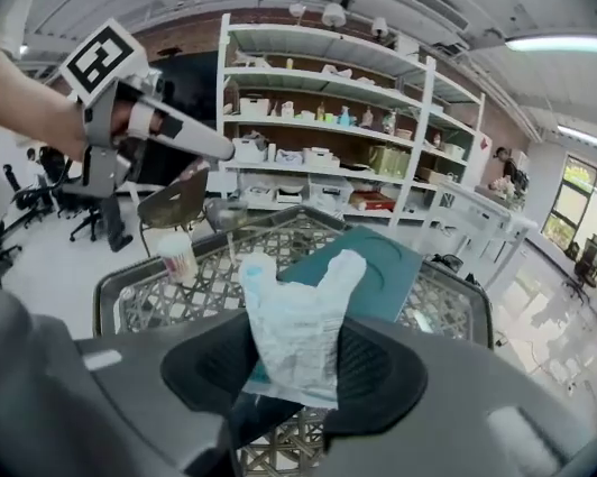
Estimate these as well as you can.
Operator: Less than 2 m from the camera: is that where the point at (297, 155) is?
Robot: Yes.
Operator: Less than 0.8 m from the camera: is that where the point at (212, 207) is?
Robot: No.
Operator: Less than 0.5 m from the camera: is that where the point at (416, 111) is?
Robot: No.
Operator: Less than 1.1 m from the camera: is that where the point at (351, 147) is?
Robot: No.
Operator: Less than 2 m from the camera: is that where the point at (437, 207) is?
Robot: Yes.
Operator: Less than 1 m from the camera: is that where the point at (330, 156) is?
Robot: No.
